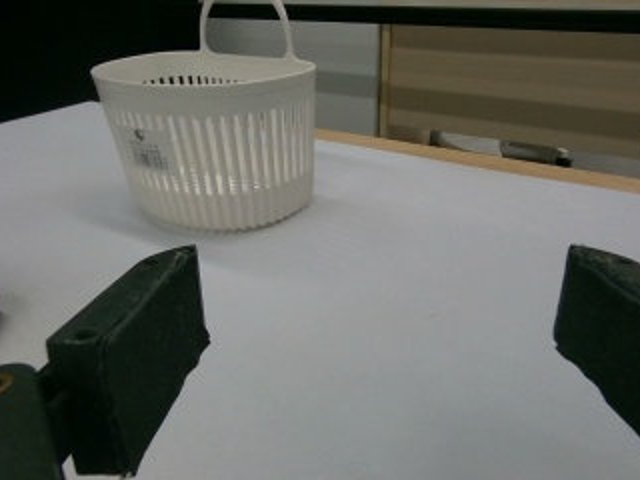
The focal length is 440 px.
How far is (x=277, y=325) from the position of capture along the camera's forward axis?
0.222 metres

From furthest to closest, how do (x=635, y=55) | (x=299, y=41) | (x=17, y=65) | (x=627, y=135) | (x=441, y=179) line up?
(x=299, y=41), (x=17, y=65), (x=627, y=135), (x=635, y=55), (x=441, y=179)

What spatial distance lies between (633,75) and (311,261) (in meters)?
1.281

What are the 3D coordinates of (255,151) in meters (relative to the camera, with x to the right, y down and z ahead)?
(-0.041, -0.056, 0.277)

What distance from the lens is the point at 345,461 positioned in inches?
6.19

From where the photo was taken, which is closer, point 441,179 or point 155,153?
point 155,153

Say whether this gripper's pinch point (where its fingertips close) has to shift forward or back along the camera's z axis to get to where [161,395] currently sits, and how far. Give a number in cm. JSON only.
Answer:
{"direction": "back", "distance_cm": 3.4}

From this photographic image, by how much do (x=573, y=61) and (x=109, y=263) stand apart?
132.6cm

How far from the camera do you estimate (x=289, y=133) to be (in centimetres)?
28.6

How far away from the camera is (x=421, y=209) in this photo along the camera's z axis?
1.080ft

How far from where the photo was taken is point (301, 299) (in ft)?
0.788

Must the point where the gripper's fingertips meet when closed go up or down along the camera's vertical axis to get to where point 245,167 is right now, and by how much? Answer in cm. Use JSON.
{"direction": "up", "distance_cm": 5.3}

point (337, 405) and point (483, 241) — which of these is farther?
point (483, 241)

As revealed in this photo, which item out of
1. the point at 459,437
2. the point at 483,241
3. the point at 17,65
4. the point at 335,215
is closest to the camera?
the point at 459,437

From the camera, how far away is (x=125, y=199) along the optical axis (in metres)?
0.359

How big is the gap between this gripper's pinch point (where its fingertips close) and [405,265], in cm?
15.7

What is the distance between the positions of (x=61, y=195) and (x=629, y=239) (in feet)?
1.422

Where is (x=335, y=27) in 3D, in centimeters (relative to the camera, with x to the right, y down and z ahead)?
(5.1, -70.6, 143.3)

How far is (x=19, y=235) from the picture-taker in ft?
1.030

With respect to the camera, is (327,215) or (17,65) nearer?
(327,215)

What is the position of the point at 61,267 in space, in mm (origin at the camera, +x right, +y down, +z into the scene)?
(-160, 17, 275)

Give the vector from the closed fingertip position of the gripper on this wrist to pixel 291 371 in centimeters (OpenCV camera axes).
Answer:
(-2.7, 5.2, 8.4)

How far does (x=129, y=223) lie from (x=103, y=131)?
0.863ft

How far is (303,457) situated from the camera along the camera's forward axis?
6.28 inches

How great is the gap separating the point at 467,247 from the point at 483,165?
0.212 metres

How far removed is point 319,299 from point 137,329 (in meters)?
0.173

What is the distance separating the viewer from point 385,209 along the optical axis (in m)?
0.331
